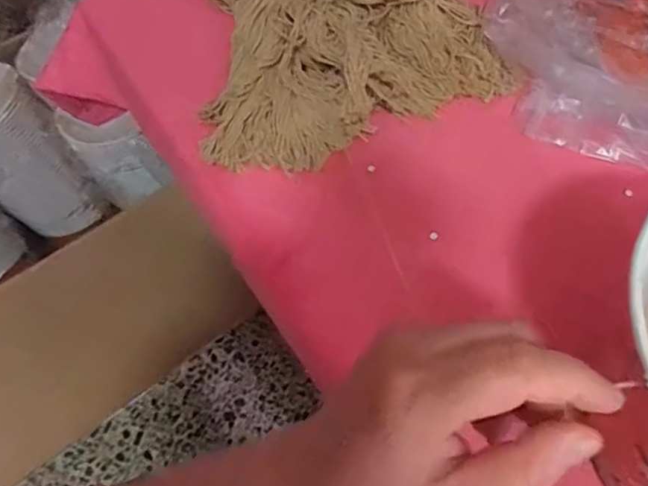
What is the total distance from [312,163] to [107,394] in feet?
1.593

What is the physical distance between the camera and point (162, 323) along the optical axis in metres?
0.775

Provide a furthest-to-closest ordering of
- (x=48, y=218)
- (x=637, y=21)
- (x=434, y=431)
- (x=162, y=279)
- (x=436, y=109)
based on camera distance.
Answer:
(x=48, y=218) → (x=162, y=279) → (x=436, y=109) → (x=637, y=21) → (x=434, y=431)

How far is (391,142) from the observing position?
1.391ft

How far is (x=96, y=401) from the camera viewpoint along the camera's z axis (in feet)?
2.507

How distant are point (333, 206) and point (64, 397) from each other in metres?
0.481

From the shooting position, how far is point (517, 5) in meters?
0.411

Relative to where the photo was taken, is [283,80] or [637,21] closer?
[637,21]

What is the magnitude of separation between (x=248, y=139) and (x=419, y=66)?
0.481ft

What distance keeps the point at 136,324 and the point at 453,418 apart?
629mm

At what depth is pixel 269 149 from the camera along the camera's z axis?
435 mm

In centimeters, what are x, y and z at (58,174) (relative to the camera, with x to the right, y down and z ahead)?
(-47.2, -13.3, 113.2)

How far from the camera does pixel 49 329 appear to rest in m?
0.687

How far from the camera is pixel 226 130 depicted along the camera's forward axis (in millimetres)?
443

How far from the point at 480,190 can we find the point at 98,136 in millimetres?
694

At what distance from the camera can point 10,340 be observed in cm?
67.5

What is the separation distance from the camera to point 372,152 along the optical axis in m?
0.423

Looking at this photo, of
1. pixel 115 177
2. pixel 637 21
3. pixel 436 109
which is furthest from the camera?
pixel 115 177

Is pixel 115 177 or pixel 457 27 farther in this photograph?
pixel 115 177

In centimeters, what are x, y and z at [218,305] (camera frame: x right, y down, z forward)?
(-13.4, 8.0, 80.7)

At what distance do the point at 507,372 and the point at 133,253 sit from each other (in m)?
0.596

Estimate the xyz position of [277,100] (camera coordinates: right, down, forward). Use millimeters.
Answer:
(-33, -110, 435)
